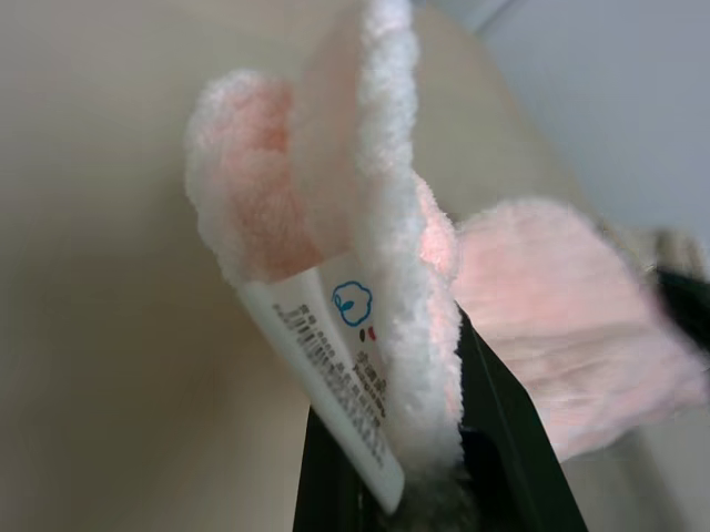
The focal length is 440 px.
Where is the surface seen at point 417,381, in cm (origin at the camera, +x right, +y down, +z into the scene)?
(0.8, 1.5, 5.9)

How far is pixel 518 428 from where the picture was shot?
0.062 m

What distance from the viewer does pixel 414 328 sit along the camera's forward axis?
0.060m

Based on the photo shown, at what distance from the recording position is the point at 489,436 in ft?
0.193

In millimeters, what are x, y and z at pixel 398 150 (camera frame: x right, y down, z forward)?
(6, -16, 60)

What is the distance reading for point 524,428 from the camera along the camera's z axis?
0.204ft

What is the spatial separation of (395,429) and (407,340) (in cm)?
1.2

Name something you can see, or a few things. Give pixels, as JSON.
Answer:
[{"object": "white tag", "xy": [333, 376]}]

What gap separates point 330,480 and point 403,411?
1.3 centimetres

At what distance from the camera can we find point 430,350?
61mm

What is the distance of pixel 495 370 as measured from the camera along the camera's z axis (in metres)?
0.069

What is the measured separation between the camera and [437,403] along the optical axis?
0.059 meters

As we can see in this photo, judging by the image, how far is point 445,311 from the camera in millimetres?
68
